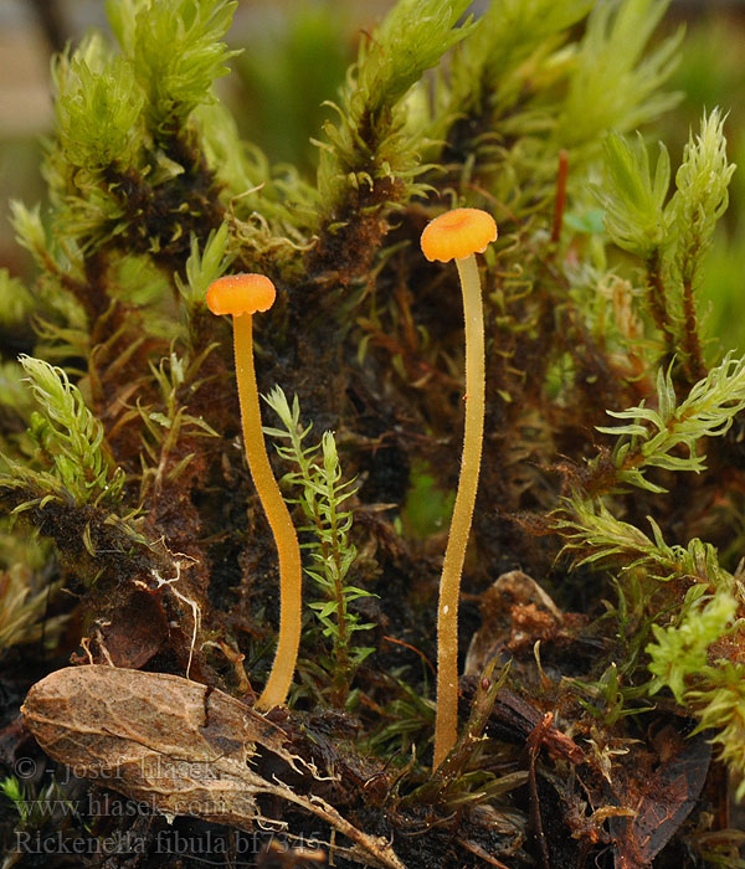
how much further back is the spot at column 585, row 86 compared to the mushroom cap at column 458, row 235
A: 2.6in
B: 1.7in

B: 1.7in

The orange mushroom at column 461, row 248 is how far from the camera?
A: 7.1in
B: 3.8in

B: 3.8in

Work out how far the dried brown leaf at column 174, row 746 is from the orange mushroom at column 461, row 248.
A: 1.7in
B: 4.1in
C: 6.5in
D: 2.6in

A: 1.7in

